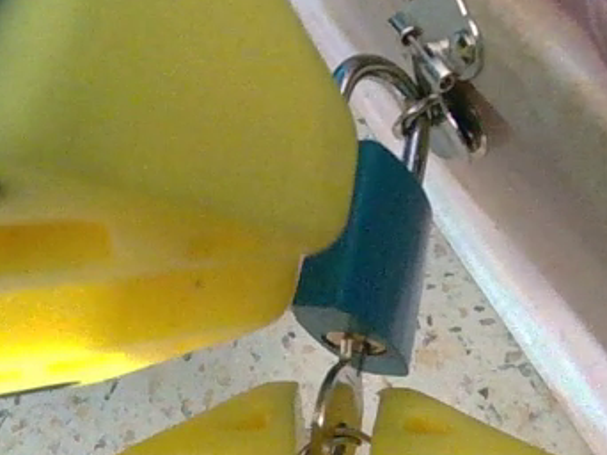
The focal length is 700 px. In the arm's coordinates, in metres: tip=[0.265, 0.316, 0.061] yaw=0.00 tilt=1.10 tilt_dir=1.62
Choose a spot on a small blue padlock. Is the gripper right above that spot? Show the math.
Small blue padlock: pixel (371, 255)
Going straight down, the gripper lands at: (339, 427)
Gap right in the picture ≈ 0.007 m
Gap up in the picture ≈ 0.015 m
Picture right, in the arm's axes = (cos(yaw), sin(yaw)) = (cos(0.00), sin(0.00)) = (1.000, 0.000)
Picture up, in the arm's axes = (-sin(yaw), cos(yaw)) = (0.000, 1.000)
Move = gap right * picture right + gap up * picture up = 0.007 * (1.000, 0.000) + 0.015 * (0.000, 1.000) = (0.007, 0.015) m
New position = tip + move = (0.265, 0.316) + (0.007, 0.015) = (0.272, 0.331) m
Length of the move = sqrt(0.007^2 + 0.015^2) = 0.017 m
Lined up (within 0.02 m)? 0.017 < 0.02, so yes
